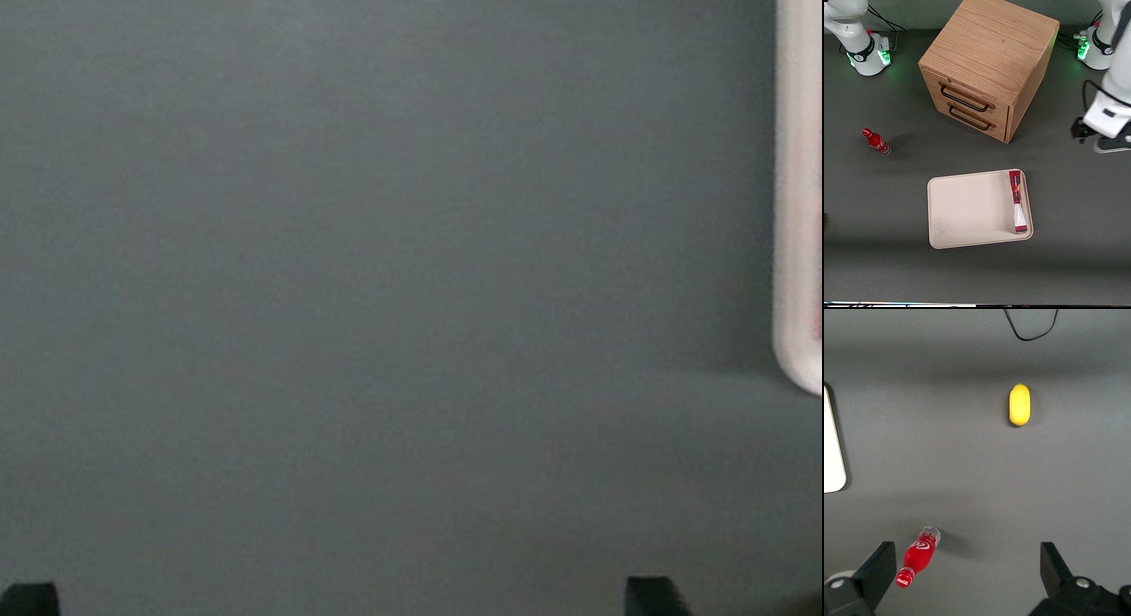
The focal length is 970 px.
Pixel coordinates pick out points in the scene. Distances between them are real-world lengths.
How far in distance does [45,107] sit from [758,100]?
1.305 ft

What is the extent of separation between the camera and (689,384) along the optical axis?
53.3 cm

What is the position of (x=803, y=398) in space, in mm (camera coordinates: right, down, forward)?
(214, 49, 527)

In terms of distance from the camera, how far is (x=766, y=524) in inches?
21.23

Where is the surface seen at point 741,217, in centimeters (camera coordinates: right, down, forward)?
(17.8, -4.9, 51.7)

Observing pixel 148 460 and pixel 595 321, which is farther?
pixel 148 460

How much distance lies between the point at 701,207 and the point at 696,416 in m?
0.115

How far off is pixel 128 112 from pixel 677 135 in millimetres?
307

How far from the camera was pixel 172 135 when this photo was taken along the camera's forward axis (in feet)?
1.790

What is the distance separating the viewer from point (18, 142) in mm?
556

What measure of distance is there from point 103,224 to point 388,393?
193mm

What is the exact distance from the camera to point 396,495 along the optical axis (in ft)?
1.842

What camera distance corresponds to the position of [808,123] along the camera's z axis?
1.654 feet

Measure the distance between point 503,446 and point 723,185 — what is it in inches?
7.40

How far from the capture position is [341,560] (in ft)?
1.873

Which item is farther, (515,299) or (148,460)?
(148,460)

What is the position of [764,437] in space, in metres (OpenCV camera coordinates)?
(0.194, 0.072, 0.533)

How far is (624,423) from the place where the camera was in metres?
0.540

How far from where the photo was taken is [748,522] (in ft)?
1.772

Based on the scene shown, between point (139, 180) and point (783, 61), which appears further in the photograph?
point (139, 180)

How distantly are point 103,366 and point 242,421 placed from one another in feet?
0.294
